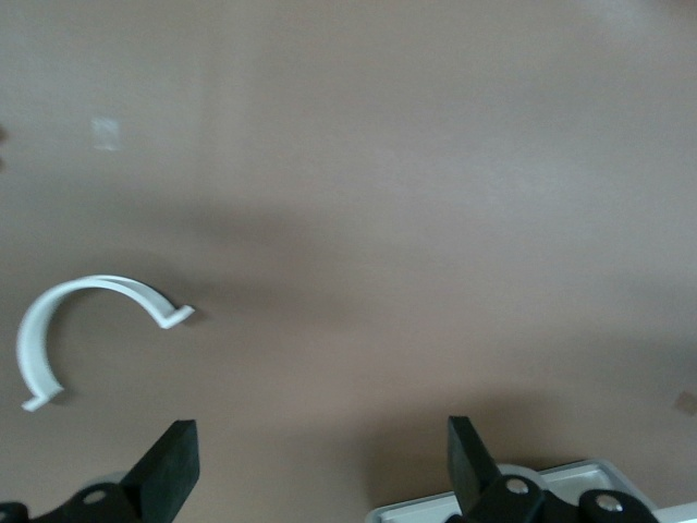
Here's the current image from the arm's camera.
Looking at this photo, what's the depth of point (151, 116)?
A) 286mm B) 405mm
B
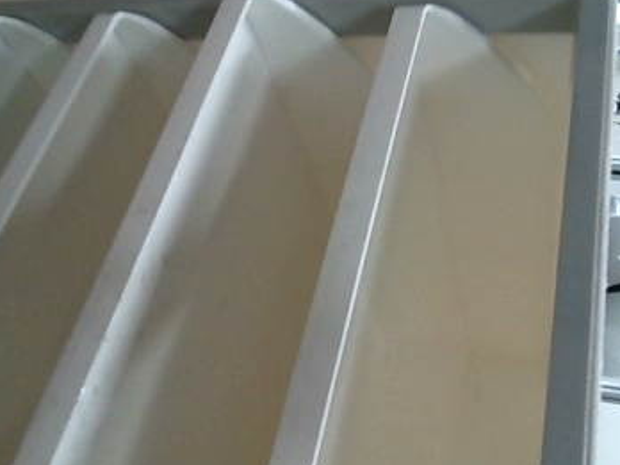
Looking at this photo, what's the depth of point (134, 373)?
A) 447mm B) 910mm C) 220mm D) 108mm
C
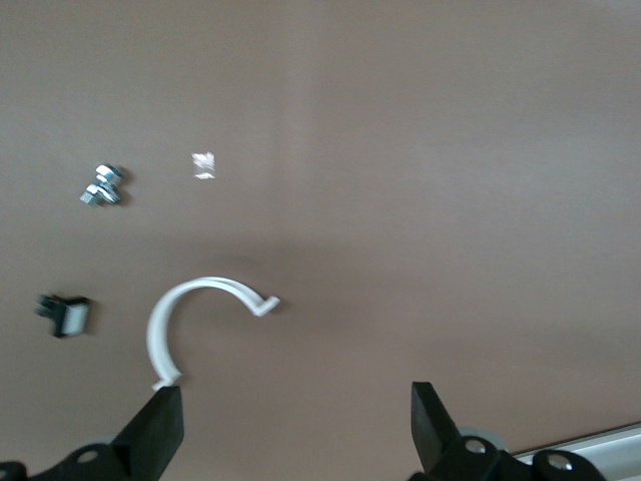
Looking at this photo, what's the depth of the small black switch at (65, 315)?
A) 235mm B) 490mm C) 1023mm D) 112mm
B
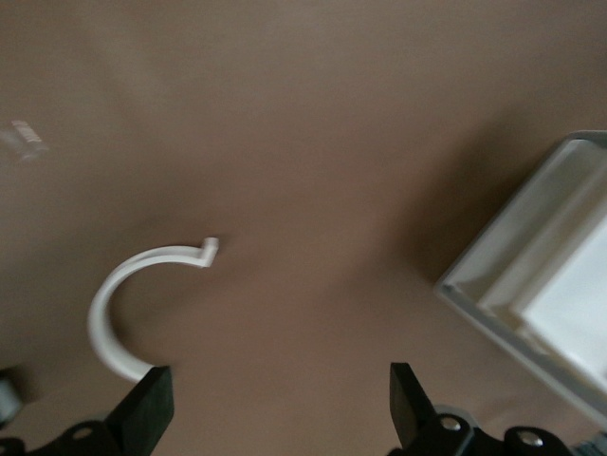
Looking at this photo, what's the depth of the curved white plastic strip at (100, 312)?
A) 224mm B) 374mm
B
